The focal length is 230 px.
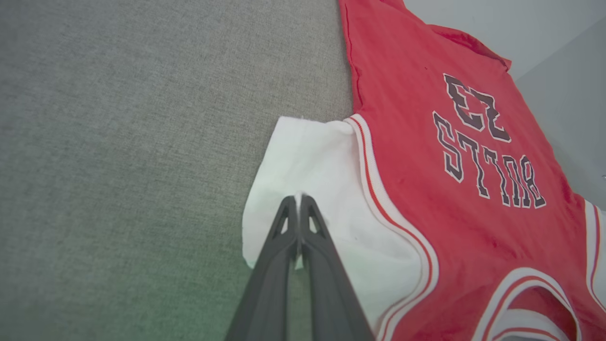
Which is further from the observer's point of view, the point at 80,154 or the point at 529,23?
the point at 529,23

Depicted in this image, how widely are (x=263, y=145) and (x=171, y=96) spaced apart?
60 mm

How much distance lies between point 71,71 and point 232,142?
0.316 ft

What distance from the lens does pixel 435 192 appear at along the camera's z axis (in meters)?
0.17

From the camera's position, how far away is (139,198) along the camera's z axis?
11.3 cm

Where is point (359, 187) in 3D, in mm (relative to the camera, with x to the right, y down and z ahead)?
(35, 15, 143)

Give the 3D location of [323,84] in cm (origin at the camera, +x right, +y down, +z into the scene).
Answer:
(1.7, -6.0, 17.6)

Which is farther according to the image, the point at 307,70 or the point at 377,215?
the point at 307,70

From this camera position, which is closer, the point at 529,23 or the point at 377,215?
the point at 377,215

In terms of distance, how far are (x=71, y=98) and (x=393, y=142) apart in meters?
0.20

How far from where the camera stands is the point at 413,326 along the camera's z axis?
0.426ft

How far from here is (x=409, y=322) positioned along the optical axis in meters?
0.13

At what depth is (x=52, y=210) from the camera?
101 mm

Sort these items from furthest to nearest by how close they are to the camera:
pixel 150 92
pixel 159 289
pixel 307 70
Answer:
1. pixel 307 70
2. pixel 150 92
3. pixel 159 289

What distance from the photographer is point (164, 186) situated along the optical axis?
0.387 ft

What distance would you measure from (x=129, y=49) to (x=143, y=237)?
0.366ft

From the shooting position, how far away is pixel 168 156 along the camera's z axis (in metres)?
0.12

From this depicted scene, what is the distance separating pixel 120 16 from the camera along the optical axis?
0.14 m

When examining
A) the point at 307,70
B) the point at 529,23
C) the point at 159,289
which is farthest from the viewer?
the point at 529,23

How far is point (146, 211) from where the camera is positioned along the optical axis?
0.370 feet

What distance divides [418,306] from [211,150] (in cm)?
14.5

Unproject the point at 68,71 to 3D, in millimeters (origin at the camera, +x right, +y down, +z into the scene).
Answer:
(-129, -50, 122)

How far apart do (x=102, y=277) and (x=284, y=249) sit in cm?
9.2
